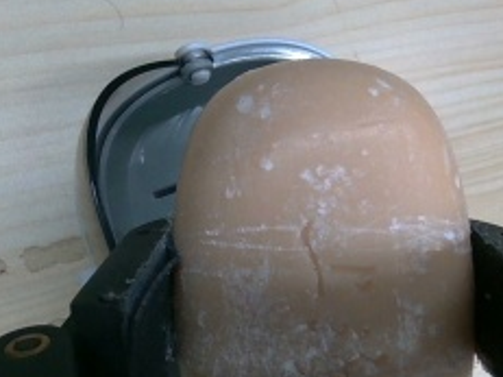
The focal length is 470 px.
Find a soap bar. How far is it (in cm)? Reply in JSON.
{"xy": [325, 349], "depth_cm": 8.0}
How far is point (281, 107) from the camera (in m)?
0.09
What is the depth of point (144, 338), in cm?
7.4
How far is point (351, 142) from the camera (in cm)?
8.2
